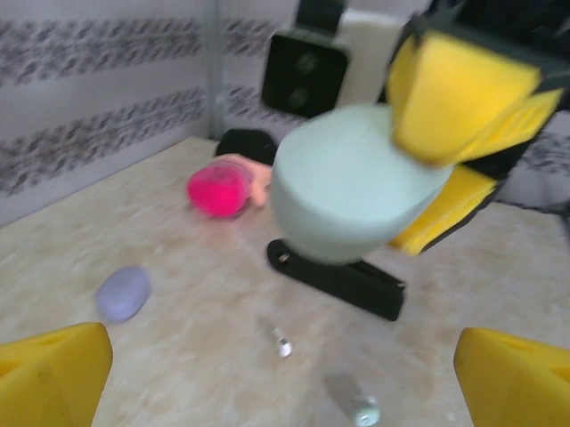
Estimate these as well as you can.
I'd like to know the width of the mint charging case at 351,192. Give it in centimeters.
4.0 cm.
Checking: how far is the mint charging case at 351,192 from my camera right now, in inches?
3.4 in.
